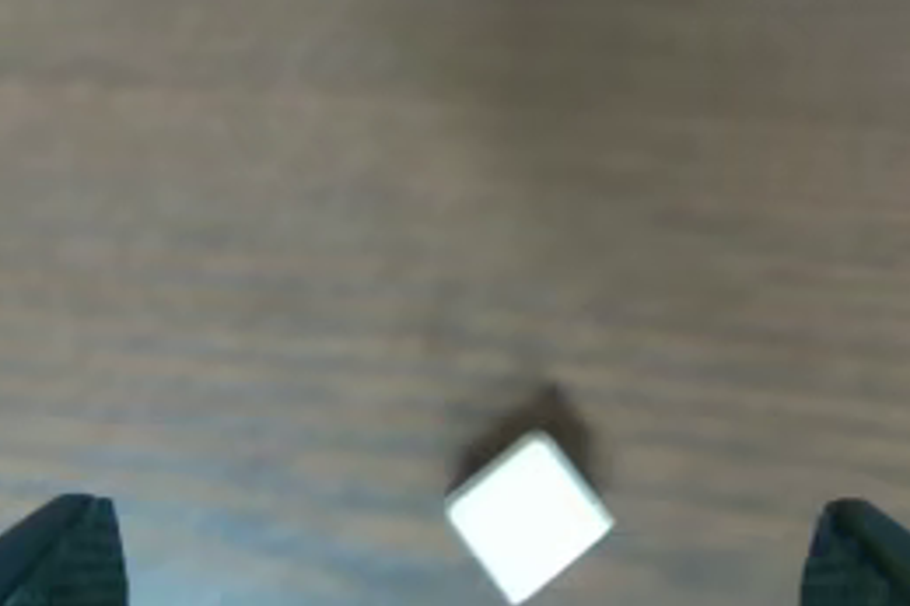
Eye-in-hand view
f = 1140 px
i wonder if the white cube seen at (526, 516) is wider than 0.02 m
Yes

